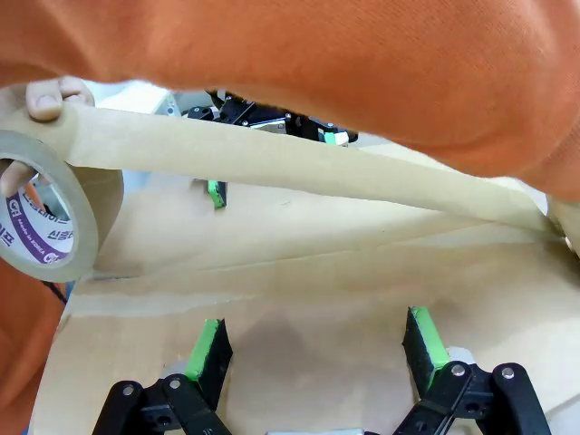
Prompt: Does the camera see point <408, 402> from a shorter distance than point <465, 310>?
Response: yep

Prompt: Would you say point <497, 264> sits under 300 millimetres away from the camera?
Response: yep

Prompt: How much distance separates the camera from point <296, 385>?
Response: 135 millimetres

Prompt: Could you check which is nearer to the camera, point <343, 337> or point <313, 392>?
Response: point <313, 392>

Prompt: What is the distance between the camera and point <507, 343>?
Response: 123 millimetres

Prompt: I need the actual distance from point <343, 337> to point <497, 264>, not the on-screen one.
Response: 102 millimetres

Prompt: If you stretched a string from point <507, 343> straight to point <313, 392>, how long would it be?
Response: 94 millimetres

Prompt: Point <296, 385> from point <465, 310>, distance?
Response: 96 millimetres

